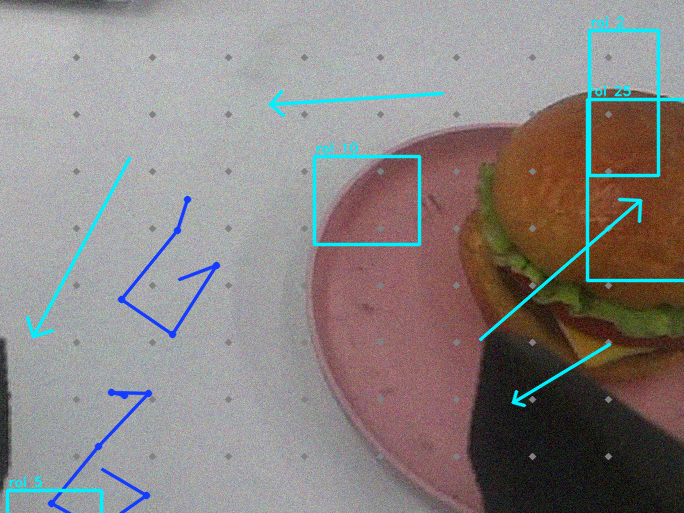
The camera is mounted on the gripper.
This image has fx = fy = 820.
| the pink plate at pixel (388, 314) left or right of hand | right |
